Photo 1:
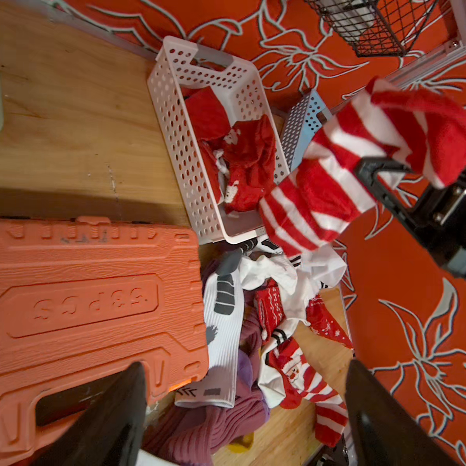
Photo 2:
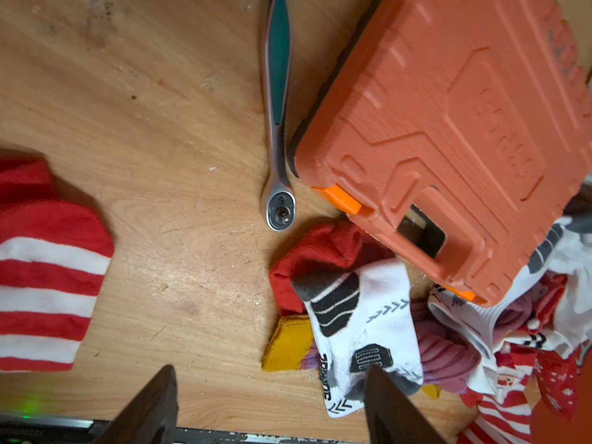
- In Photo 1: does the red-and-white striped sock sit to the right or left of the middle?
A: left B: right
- B
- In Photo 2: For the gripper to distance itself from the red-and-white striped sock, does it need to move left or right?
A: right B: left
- A
